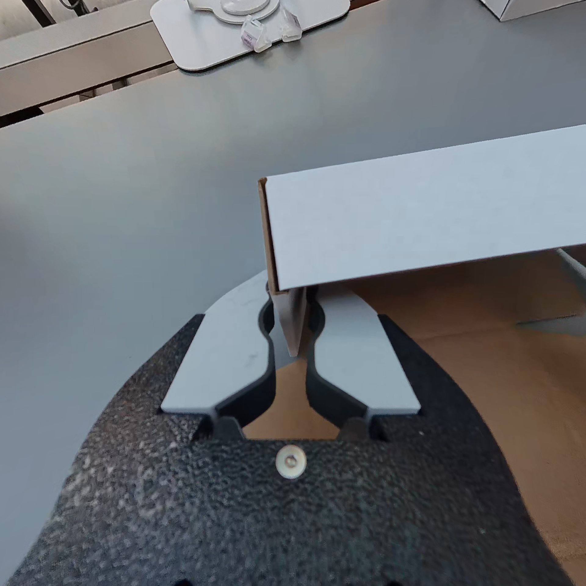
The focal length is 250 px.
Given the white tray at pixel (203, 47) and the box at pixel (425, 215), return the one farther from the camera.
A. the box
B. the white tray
B
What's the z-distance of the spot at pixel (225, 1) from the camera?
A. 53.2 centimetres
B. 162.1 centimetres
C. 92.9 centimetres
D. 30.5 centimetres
D
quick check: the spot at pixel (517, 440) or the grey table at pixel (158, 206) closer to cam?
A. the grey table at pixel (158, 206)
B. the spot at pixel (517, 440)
B
